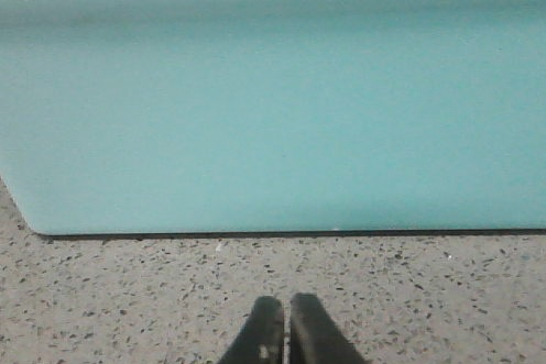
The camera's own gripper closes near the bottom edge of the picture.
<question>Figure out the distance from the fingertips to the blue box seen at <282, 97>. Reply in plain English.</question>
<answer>Estimated at 93 mm.</answer>
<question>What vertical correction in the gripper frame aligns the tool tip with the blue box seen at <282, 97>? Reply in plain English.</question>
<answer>Shift 43 mm up.</answer>
